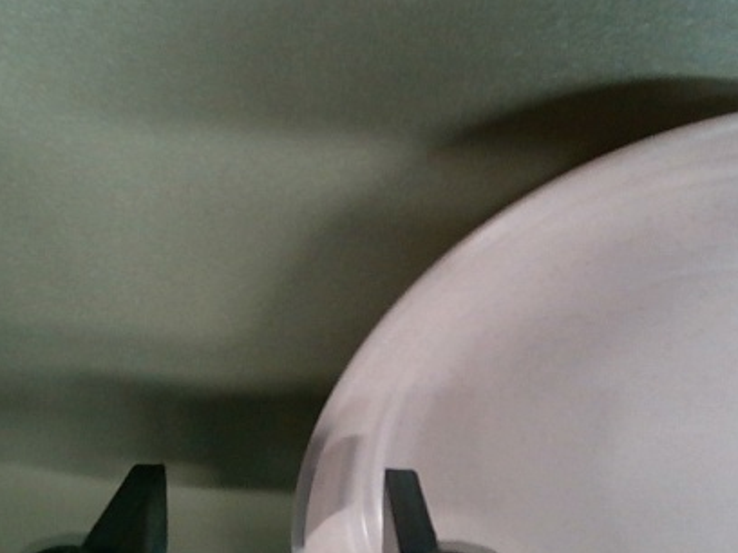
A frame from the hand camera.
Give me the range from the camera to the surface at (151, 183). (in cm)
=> About 14.6 centimeters.
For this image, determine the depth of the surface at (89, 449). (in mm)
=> About 173 millimeters.
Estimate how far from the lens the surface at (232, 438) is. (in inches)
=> About 6.8 inches.
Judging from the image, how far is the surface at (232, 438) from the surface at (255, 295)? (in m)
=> About 0.040 meters.
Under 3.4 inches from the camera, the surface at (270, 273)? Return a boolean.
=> False
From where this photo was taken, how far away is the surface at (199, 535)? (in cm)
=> About 18.6 centimeters.
